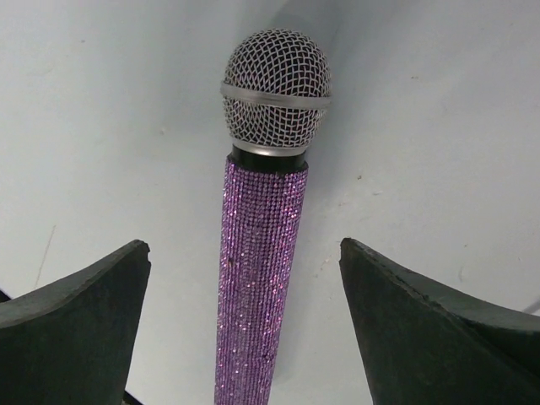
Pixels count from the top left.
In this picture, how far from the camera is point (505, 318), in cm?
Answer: 7.2 centimeters
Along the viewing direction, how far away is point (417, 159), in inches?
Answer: 8.0 inches
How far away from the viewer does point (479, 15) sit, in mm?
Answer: 177 millimeters
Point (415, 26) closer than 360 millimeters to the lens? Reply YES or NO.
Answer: YES
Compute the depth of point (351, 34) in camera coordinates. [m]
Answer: 0.181 meters
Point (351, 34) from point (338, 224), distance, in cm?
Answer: 10.2 centimeters
